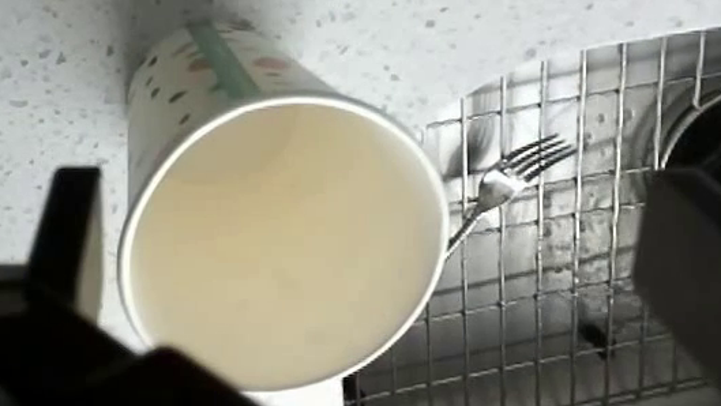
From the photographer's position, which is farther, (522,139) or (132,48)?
(522,139)

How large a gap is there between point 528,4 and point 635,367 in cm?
49.1

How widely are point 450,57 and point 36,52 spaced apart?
152mm

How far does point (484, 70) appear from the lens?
1.265ft

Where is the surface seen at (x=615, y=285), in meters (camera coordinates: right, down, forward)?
(0.178, 0.056, 0.771)

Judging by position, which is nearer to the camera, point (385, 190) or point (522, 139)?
point (385, 190)

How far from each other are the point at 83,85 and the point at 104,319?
9.6 centimetres

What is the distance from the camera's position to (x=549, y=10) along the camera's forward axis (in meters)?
0.38

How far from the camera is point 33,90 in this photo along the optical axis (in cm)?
33.1

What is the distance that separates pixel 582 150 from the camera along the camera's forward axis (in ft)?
2.32

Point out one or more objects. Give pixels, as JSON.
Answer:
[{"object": "wire grid", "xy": [577, 284]}]

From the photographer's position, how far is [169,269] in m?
0.28

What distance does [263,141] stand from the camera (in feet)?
1.12

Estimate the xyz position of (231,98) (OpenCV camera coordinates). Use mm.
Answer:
(-32, -26, 247)

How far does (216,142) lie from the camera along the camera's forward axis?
0.34 m

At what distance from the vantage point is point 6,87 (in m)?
0.33

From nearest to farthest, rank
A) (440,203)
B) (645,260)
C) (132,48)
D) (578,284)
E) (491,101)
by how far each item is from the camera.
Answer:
(645,260), (440,203), (132,48), (491,101), (578,284)

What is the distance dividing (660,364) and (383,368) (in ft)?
0.72
